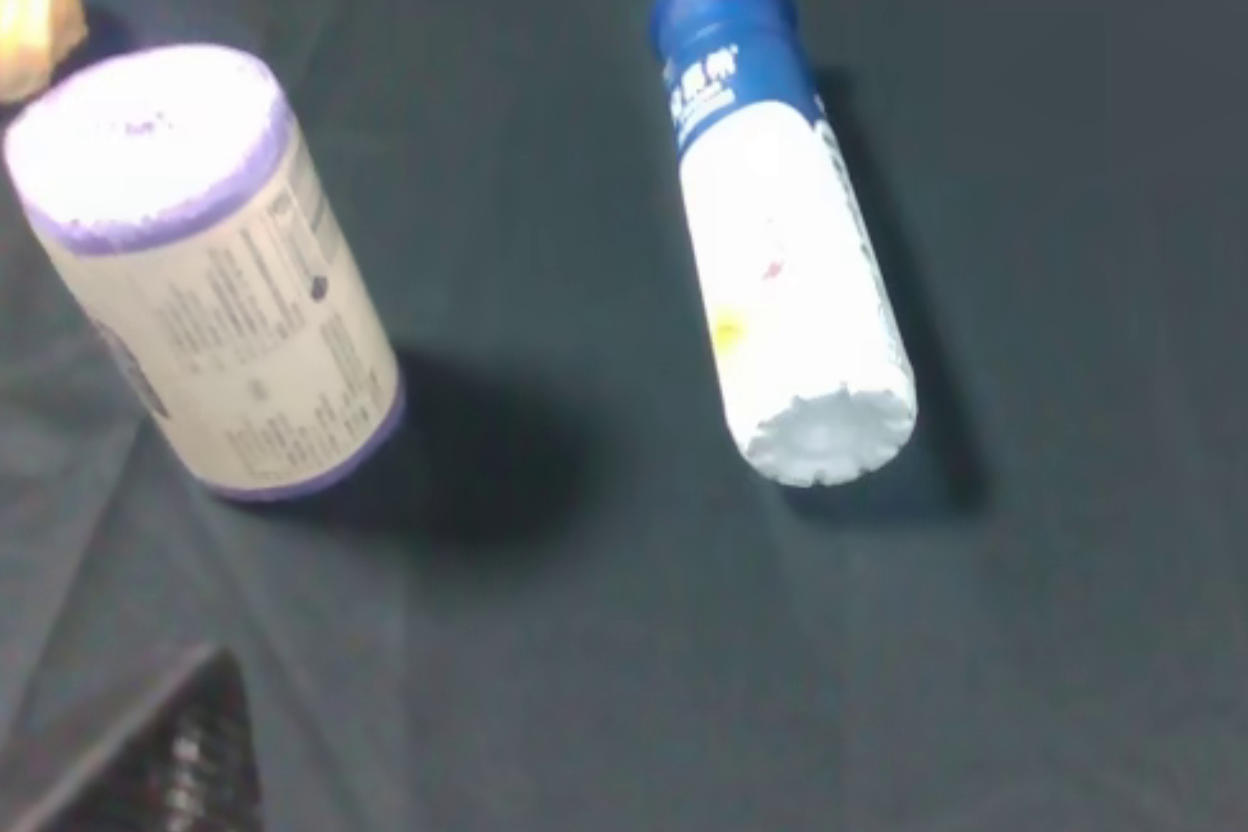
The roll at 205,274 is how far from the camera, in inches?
The camera is 14.0 inches from the roll at 205,274.
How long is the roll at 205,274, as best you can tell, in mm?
I make the roll at 205,274 about 127 millimetres.
